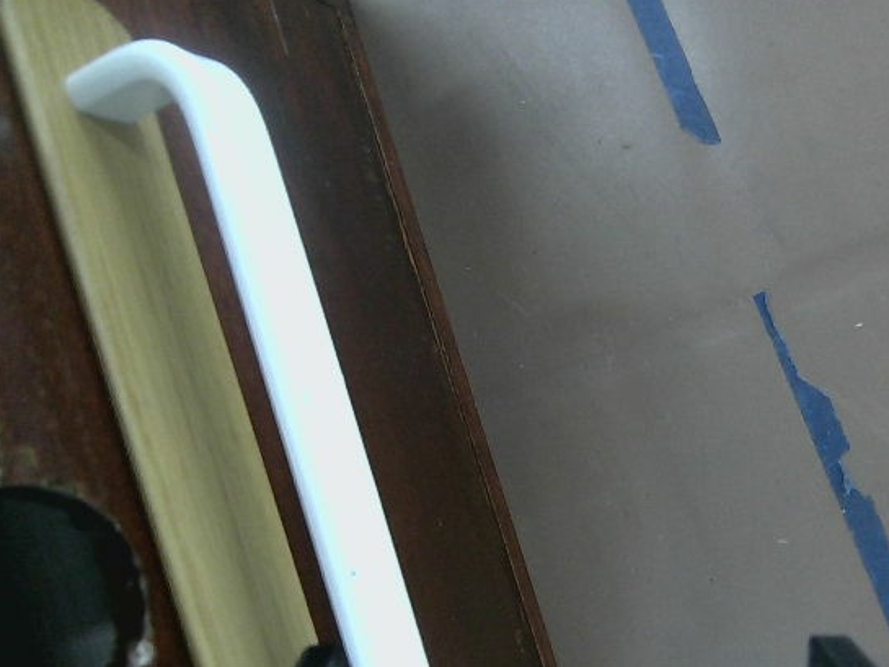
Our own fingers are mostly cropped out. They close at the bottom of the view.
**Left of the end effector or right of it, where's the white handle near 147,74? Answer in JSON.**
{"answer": "left"}

